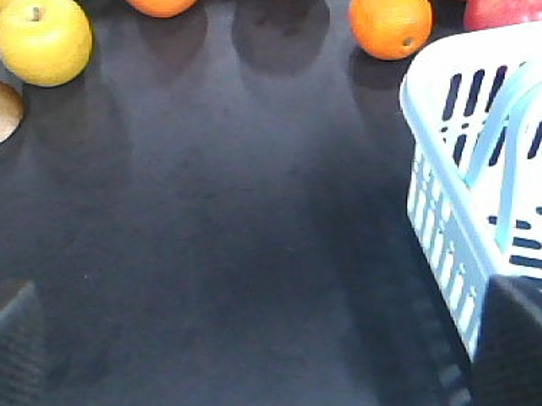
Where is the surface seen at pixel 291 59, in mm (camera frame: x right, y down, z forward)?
(19, -134, 654)

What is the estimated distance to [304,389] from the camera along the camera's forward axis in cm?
47.7

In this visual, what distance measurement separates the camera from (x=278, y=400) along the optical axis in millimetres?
472

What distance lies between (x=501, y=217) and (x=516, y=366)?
0.280m

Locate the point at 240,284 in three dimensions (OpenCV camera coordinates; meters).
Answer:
(-0.022, 0.059, 0.520)

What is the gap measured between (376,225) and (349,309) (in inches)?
2.94

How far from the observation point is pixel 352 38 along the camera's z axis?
26.46 inches

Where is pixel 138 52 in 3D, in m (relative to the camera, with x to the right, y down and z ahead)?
(-0.125, -0.142, 0.660)

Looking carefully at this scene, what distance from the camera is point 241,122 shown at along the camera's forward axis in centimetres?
61.0

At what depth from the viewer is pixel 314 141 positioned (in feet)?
1.963

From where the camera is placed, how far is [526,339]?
105 mm

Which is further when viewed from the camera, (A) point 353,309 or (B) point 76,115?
(B) point 76,115

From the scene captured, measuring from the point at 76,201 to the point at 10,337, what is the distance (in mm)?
466

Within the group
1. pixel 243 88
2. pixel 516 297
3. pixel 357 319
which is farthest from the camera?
pixel 243 88

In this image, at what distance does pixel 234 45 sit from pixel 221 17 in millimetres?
42

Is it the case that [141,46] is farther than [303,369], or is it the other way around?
[141,46]

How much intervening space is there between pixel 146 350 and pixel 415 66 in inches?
10.17

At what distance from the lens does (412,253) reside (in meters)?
0.537

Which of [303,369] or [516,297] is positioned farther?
[303,369]

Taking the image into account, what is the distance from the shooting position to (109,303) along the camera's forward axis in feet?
1.673

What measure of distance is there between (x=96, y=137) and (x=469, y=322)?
0.336 meters

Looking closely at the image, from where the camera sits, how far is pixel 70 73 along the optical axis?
2.014ft

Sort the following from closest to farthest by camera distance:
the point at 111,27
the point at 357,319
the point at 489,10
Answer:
the point at 357,319 < the point at 489,10 < the point at 111,27
